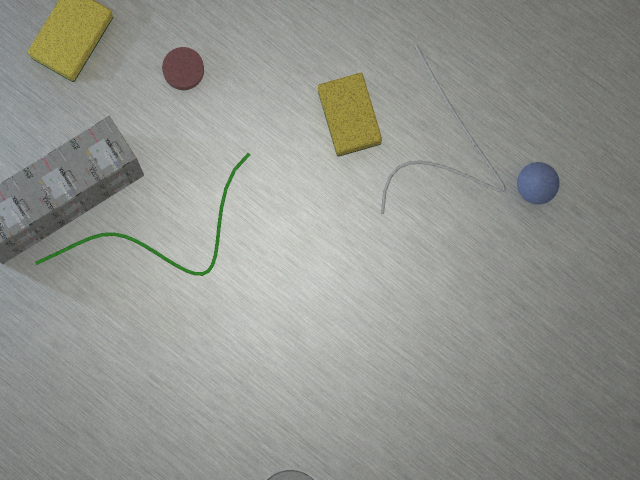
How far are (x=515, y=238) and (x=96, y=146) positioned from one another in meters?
0.58

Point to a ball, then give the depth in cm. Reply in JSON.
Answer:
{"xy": [538, 183], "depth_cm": 286.0}

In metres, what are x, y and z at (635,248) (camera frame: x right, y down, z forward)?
(0.424, 0.011, 2.907)

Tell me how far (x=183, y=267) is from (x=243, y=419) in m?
0.22

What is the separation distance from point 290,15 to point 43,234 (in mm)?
448

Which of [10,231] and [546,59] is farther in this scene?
[546,59]

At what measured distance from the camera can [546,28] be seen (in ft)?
9.66

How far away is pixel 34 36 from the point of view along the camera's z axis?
2.94m

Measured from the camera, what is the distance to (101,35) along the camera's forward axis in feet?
9.62

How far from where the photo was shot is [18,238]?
9.187 feet

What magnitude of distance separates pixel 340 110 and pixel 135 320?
15.42 inches

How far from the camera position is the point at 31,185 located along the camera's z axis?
9.088 feet

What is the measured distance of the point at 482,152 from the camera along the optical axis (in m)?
2.92

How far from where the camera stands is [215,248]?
114.08 inches

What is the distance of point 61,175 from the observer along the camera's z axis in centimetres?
277.2

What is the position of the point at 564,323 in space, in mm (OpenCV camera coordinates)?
(327, 112, 2893)
